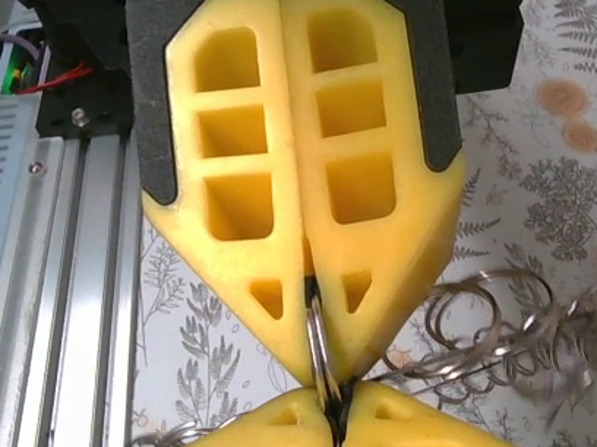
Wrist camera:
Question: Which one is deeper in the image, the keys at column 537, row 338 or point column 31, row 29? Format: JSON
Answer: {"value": "point column 31, row 29"}

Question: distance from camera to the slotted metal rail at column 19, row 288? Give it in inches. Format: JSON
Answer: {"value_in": 14.7}

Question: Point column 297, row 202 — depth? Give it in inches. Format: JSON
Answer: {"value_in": 3.5}

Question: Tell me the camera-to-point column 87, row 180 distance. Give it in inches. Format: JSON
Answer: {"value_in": 16.5}

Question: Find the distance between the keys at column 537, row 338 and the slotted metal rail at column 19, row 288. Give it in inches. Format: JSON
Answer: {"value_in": 12.6}

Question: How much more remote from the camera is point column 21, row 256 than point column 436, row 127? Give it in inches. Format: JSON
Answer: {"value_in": 11.7}

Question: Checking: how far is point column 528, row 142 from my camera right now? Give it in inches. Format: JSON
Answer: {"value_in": 16.0}

